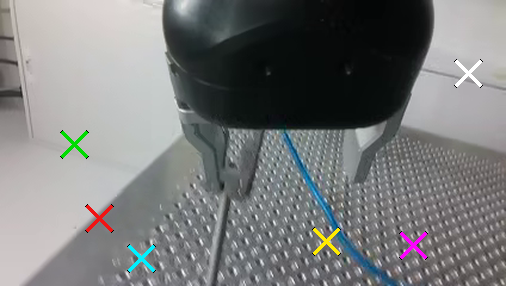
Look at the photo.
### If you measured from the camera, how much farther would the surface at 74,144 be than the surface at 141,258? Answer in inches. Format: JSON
{"answer_in": 49.3}

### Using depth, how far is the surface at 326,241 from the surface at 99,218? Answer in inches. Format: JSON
{"answer_in": 9.0}

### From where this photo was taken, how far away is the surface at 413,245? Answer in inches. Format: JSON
{"answer_in": 15.7}

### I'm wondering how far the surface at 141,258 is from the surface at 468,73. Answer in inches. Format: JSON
{"answer_in": 43.9}

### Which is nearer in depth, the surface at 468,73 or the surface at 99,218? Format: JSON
{"answer": "surface at 99,218"}

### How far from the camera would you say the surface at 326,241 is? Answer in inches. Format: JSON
{"answer_in": 15.1}

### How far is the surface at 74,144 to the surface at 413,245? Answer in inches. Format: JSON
{"answer_in": 59.8}

